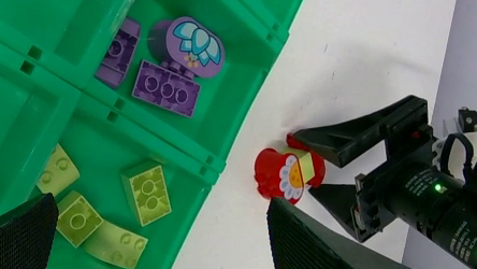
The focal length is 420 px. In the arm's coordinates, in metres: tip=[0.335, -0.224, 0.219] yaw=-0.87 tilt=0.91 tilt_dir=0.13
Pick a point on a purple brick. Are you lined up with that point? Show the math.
Purple brick: at (160, 87)
Going straight down, the gripper lands at: (51, 154)
Error right in the image ≈ 0.113 m
Error up in the image ≈ 0.039 m
Image right, in the arm's axes = (cos(yaw), sin(yaw)) = (cos(-0.87), sin(-0.87)) = (0.645, -0.764)
Image up, in the arm's axes = (-sin(yaw), cos(yaw)) = (0.764, 0.645)
Move = error right * image right + error up * image up = 0.113 * (0.645, -0.764) + 0.039 * (0.764, 0.645) = (0.103, -0.061) m
Goal = tip + move = (0.335, -0.224) + (0.103, -0.061) = (0.438, -0.285) m
Length of the move = sqrt(0.103^2 + (-0.061)^2) = 0.120 m
Lined up (within 0.02 m)? 0.120 >= 0.02, so no
